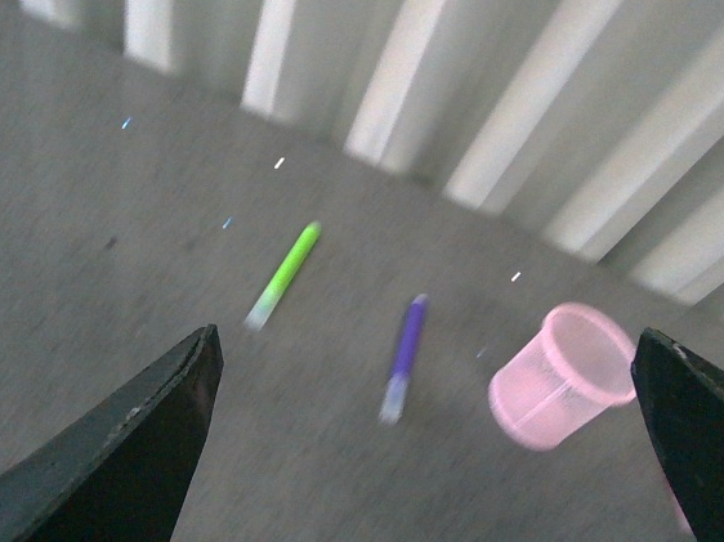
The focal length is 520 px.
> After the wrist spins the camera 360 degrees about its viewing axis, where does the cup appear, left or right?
right
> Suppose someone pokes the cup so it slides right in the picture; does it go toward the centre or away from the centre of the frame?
away from the centre
